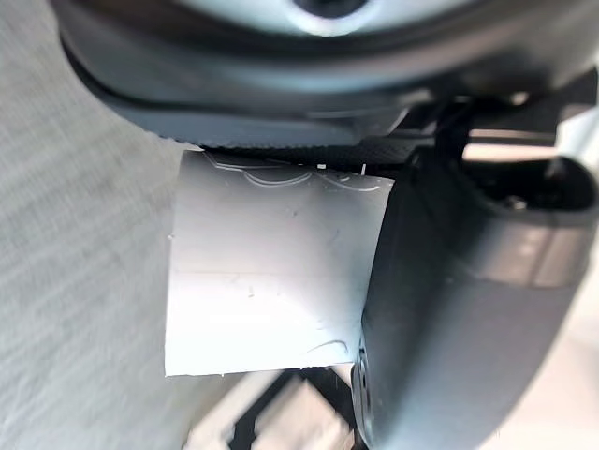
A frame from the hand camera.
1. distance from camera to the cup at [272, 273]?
About 7.7 centimetres.
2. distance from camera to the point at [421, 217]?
About 5.0 centimetres.
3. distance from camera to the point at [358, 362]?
About 8.3 centimetres.
